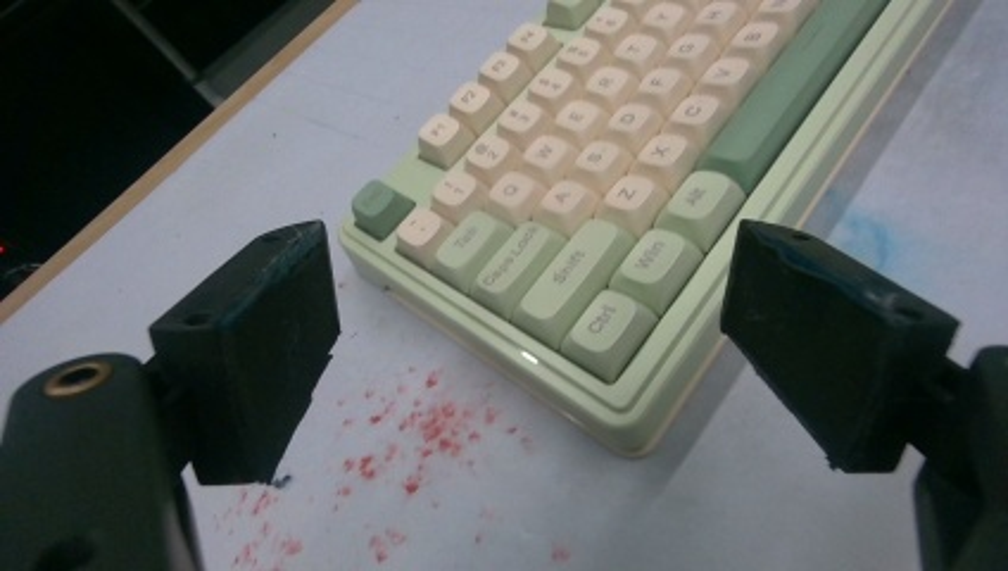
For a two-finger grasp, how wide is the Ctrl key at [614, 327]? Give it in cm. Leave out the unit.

1.7

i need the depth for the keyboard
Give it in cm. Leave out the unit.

17.3

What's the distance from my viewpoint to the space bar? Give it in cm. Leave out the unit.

15.2

